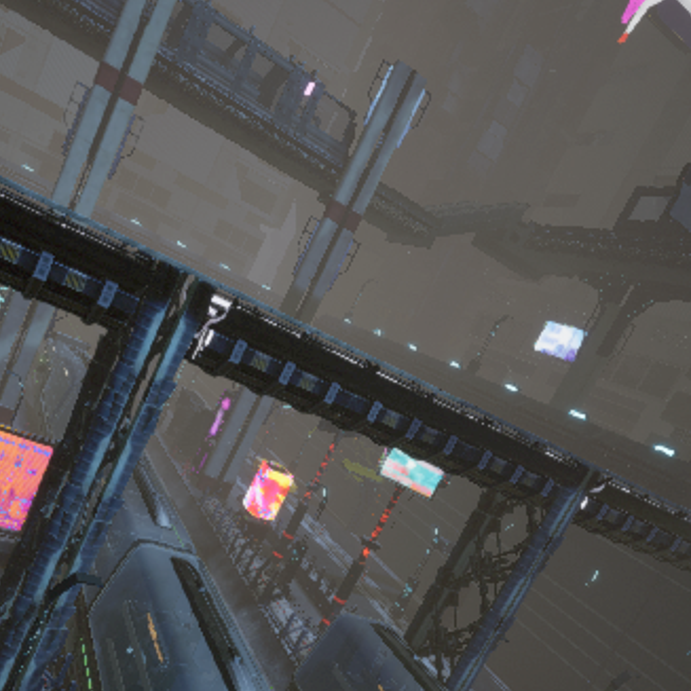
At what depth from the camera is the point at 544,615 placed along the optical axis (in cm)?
3462

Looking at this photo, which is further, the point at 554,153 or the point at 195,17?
the point at 554,153

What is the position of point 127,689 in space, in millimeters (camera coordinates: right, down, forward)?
(-5300, 8408, 14836)

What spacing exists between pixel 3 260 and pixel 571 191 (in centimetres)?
6479

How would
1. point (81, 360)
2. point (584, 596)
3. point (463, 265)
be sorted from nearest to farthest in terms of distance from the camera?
point (584, 596) < point (81, 360) < point (463, 265)

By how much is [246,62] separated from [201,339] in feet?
89.0

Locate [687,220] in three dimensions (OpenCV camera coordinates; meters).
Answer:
(16.63, -5.68, 37.88)

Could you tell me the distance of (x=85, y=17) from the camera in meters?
34.5

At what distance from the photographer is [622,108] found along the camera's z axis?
229 feet

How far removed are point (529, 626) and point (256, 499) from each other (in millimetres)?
19343

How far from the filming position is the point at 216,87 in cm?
3779

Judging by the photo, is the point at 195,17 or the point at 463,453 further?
the point at 195,17

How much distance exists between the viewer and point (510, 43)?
296 ft

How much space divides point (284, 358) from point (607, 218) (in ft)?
182

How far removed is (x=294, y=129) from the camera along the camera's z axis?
40418 millimetres

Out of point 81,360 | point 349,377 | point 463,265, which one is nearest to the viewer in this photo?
point 349,377

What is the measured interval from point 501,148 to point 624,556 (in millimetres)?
57646

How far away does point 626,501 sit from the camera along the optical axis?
22.0 metres

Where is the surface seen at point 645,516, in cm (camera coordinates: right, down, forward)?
(963, 579, 2300)

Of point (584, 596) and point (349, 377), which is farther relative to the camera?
point (584, 596)

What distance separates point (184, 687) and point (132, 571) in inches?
199

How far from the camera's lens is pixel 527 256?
52.1m

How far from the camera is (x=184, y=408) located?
5136 cm
